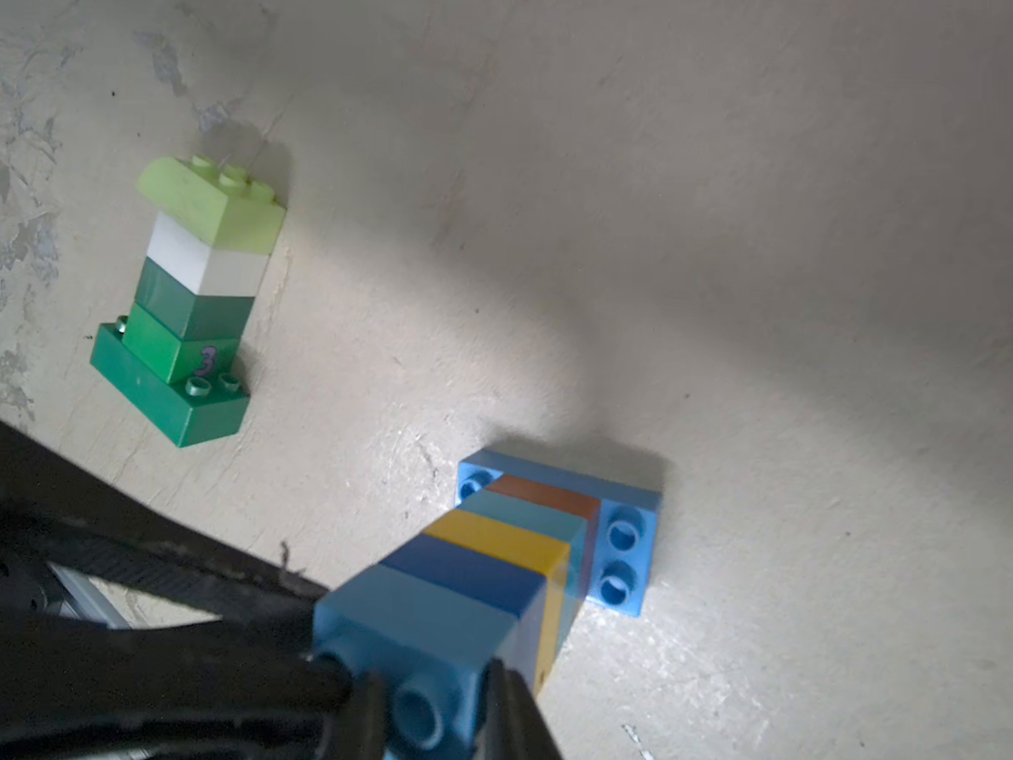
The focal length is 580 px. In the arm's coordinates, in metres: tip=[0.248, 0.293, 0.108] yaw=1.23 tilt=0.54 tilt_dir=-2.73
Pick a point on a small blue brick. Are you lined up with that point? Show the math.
Small blue brick: pixel (501, 577)
Where the gripper would land: (442, 717)
Offset right in the picture ≈ 0.005 m
Offset up in the picture ≈ 0.017 m
Picture right, in the arm's axes = (cos(yaw), sin(yaw)) = (cos(1.23), sin(1.23)) = (0.334, 0.942)
Picture up, in the arm's axes = (-sin(yaw), cos(yaw)) = (-0.942, 0.334)
Move = offset right × picture right + offset up × picture up = 0.005 × (0.334, 0.942) + 0.017 × (-0.942, 0.334) = (-0.014, 0.010) m
Goal = tip + move = (0.248, 0.293) + (-0.014, 0.010) = (0.234, 0.303) m
Length of the move = √((-0.014)² + 0.010²) = 0.017 m
Lined up (within 0.02 m)? 0.017 < 0.02, so yes
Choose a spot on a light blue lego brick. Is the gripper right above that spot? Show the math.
Light blue lego brick: pixel (627, 537)
Where the gripper would land: (442, 717)
Offset right in the picture ≈ 0.022 m
Offset up in the picture ≈ 0.004 m
Picture right, in the arm's axes = (cos(yaw), sin(yaw)) = (cos(1.23), sin(1.23)) = (0.334, 0.942)
Picture up, in the arm's axes = (-sin(yaw), cos(yaw)) = (-0.942, 0.334)
Move = offset right × picture right + offset up × picture up = 0.022 × (0.334, 0.942) + 0.004 × (-0.942, 0.334) = (0.004, 0.022) m
Goal = tip + move = (0.248, 0.293) + (0.004, 0.022) = (0.252, 0.315) m
Length of the move = √(0.004² + 0.022²) = 0.022 m
Lined up (within 0.02 m)? 0.022 ≥ 0.02, so no
